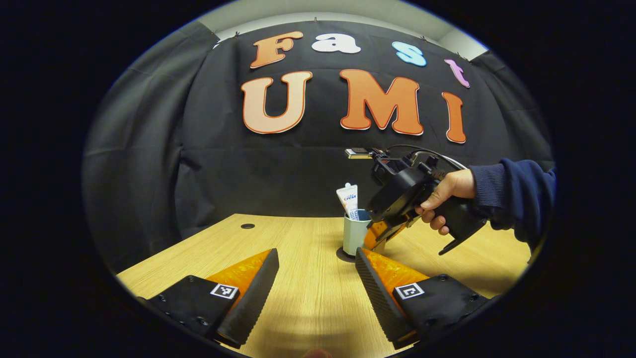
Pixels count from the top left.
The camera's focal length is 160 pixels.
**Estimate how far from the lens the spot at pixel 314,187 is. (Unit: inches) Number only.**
26.2

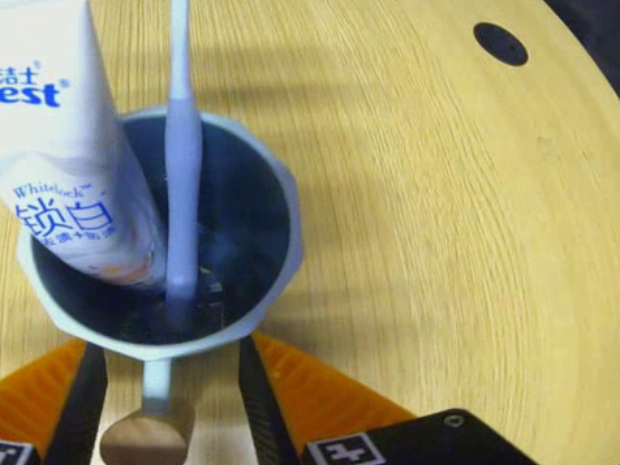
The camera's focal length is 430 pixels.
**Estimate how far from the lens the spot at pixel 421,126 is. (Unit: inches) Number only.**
9.7

